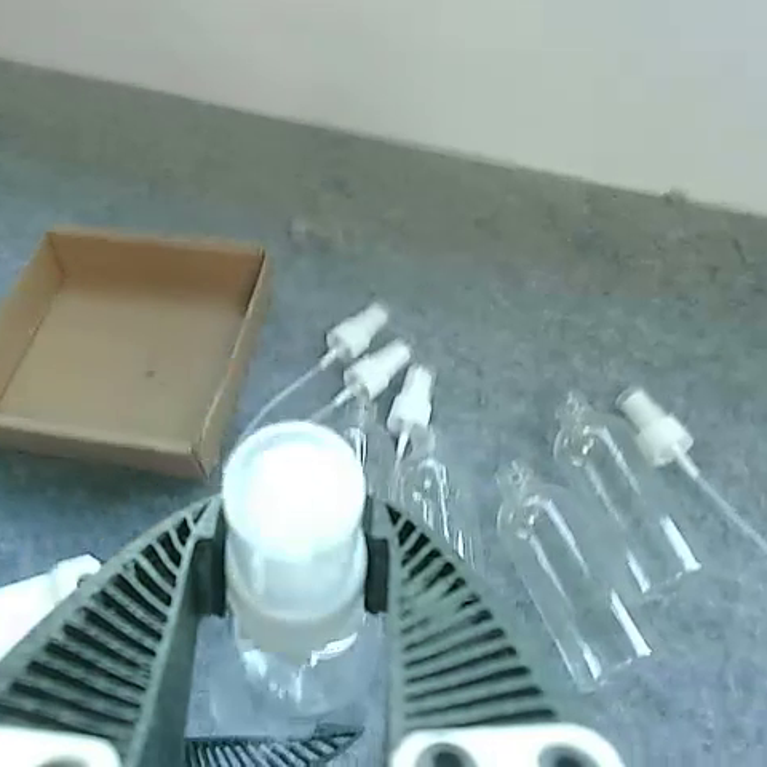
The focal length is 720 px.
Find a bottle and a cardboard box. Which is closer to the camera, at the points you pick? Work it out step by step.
Bottle: at (603, 467), depth ~ 39.1 cm
Cardboard box: at (114, 355), depth ~ 46.4 cm
Depths: 39.1 < 46.4
Answer: bottle
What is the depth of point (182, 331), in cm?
47.0
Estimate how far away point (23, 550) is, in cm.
39.7
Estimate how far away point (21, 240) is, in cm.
53.6
